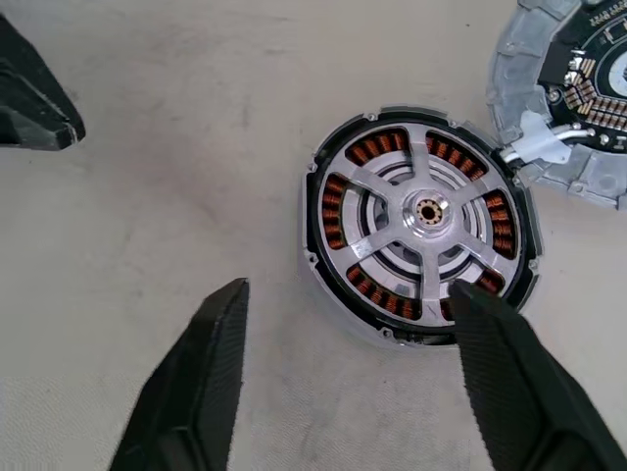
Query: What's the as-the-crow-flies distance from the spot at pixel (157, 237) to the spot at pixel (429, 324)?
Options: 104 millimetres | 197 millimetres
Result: 104 millimetres
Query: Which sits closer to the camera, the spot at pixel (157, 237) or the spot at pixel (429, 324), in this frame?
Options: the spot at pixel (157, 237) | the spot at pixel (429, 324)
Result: the spot at pixel (429, 324)
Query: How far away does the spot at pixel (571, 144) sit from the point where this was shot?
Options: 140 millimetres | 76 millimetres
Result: 140 millimetres
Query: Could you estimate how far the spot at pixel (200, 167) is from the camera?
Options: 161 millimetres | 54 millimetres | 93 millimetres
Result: 161 millimetres
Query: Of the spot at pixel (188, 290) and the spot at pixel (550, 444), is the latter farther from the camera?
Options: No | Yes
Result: No
